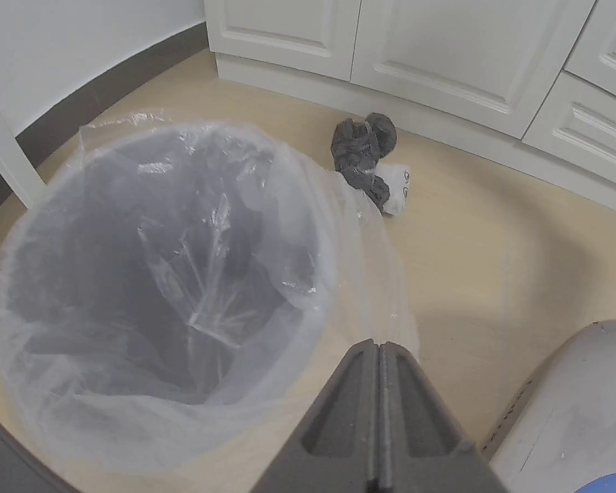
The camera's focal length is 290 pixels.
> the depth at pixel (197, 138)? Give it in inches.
8 in.
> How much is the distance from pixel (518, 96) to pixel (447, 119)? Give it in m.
0.16 m.
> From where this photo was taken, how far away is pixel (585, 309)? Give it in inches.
14 in.
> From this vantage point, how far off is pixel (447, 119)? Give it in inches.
20 in.
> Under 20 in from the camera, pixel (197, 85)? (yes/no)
No.
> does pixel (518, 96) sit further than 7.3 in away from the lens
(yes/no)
Yes.
